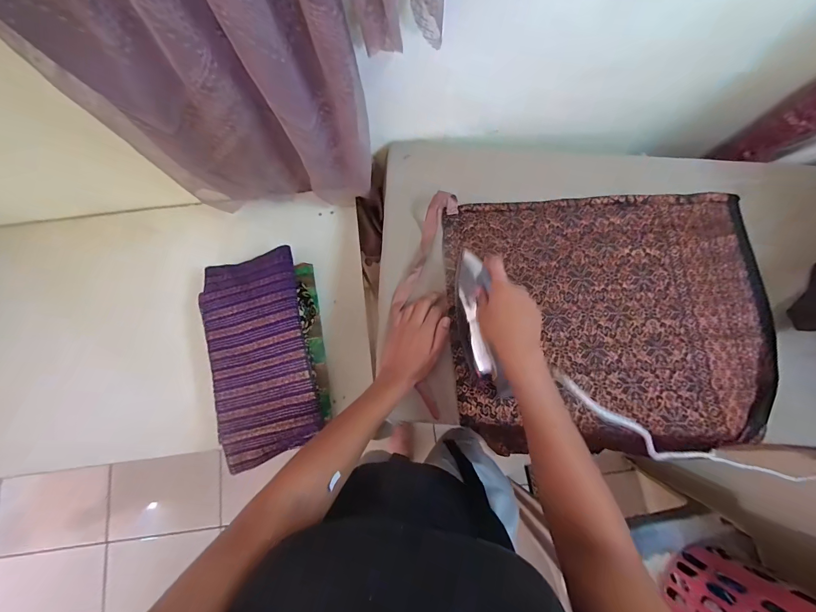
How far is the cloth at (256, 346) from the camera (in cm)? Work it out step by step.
Opposite edges: (251, 259), (280, 453)
True size ≈ 34.0 cm
Size in pixels = √((280 − 251)² + (453 − 259)²) = 196 px
Focal length ≈ 350 px
Distance = focal length × true size / size in pixels = 350 × 34.0 / 196 = 60.7 cm
